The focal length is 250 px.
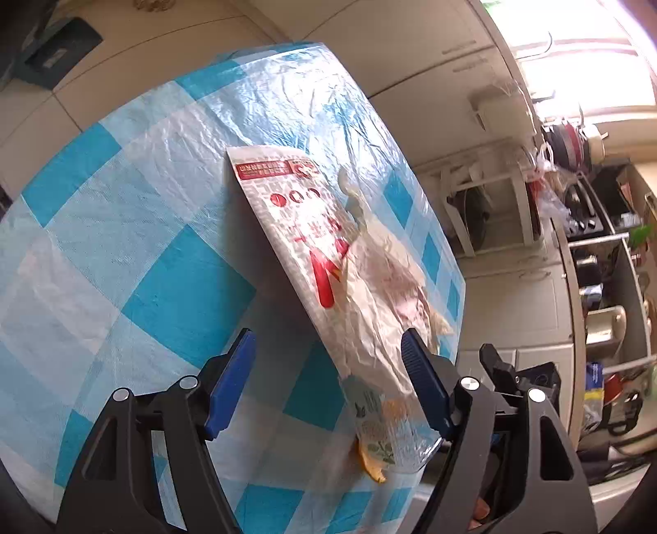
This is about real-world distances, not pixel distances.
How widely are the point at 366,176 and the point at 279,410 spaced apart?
21.2 cm

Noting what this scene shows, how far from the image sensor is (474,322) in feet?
2.622

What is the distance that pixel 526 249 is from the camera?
79.6 cm

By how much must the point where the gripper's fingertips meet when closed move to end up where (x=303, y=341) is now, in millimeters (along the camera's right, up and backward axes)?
(-14, -12, -23)

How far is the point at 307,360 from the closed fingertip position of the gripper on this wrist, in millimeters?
36

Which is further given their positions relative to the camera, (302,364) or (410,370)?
(302,364)

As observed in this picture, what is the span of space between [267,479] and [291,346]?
93 mm

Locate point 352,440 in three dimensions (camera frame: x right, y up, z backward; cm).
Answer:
(2.1, -14.3, -17.2)

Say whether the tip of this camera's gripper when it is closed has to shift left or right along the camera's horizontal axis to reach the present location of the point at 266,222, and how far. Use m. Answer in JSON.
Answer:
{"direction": "left", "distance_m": 0.030}

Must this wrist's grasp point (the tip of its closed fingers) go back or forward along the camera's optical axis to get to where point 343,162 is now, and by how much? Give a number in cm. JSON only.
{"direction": "forward", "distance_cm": 7.9}

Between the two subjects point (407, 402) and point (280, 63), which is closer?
point (407, 402)

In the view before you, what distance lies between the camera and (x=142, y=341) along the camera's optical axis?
8.6cm

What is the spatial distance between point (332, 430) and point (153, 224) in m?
0.175

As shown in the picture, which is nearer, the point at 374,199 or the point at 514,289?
the point at 374,199

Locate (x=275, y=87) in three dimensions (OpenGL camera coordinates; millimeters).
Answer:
(-41, 141, -160)

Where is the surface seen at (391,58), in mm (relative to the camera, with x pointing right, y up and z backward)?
(231, 743, -654)

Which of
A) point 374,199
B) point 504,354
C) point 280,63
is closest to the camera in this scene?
point 280,63

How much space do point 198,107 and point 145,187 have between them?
0.202 feet

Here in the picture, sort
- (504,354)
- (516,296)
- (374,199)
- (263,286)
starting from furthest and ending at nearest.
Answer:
(516,296) > (504,354) > (374,199) > (263,286)

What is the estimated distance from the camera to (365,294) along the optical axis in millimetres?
128

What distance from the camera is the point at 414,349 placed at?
0.321 feet

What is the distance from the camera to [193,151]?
4.44 inches

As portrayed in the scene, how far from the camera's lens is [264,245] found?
0.467 feet

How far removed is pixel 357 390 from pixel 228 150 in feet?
0.504

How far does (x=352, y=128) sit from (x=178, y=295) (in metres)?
0.221

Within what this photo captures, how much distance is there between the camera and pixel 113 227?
81mm

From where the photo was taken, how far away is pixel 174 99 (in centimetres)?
10.2
